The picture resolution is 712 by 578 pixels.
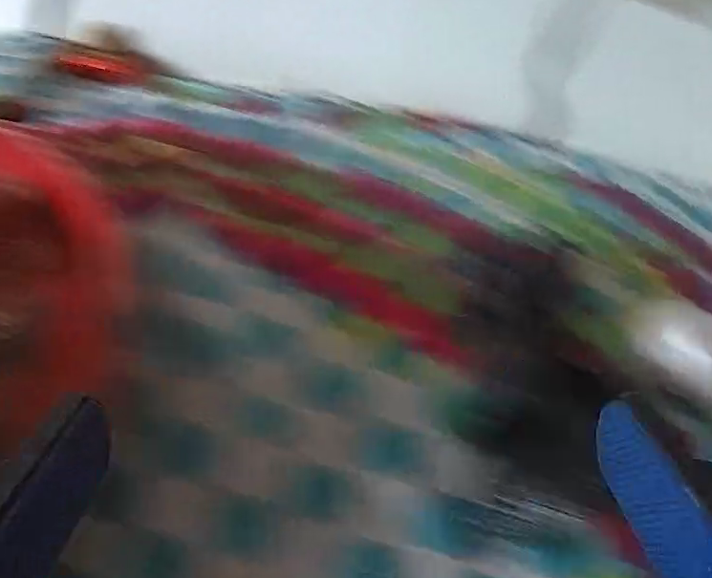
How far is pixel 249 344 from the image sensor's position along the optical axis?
0.793ft

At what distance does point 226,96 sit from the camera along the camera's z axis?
380mm

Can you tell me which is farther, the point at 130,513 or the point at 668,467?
the point at 130,513

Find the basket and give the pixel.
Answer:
(80, 251)

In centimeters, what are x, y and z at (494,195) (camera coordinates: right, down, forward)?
(8.0, -5.3, 32.9)

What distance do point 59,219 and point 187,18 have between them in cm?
18.5

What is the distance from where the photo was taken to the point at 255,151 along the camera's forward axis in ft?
1.114

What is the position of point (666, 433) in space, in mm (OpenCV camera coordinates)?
(55, 27, 92)

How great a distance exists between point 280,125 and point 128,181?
105 millimetres

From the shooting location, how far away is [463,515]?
0.198 meters

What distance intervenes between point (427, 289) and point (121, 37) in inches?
12.00

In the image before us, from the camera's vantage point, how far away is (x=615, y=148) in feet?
1.210

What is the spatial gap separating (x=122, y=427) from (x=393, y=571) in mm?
111

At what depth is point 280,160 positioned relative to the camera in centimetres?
33.5

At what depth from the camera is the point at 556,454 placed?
19.0 cm

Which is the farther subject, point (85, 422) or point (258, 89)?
point (258, 89)

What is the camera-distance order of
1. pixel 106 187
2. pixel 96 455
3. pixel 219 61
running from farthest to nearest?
pixel 219 61, pixel 106 187, pixel 96 455

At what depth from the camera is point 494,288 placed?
243 millimetres
